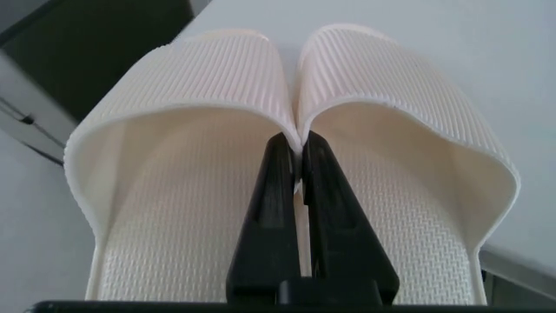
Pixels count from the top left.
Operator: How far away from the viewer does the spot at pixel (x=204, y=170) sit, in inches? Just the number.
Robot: 8.2
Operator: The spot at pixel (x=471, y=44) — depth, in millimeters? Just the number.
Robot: 341
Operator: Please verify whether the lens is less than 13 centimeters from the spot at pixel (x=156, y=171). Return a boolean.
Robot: False
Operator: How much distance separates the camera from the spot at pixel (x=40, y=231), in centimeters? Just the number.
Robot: 114.9
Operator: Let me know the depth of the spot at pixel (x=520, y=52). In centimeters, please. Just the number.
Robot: 32.6
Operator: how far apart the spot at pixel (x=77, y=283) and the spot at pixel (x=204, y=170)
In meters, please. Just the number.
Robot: 1.158
